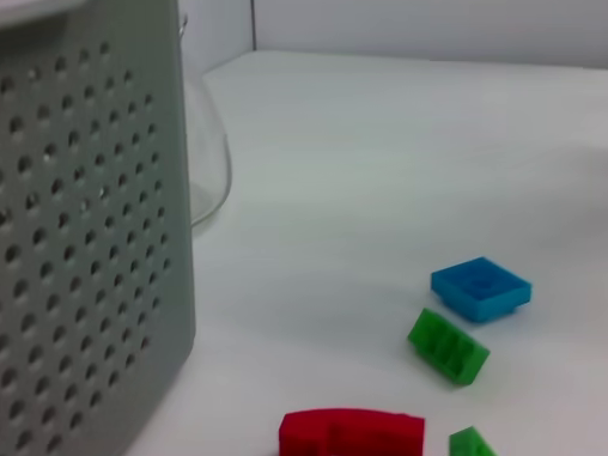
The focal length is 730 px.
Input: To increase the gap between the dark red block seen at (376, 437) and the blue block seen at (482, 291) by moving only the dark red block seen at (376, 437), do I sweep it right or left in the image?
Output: left
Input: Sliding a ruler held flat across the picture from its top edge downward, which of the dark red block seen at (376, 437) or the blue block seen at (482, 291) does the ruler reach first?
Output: the blue block
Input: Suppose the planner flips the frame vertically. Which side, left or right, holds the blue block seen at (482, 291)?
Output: right
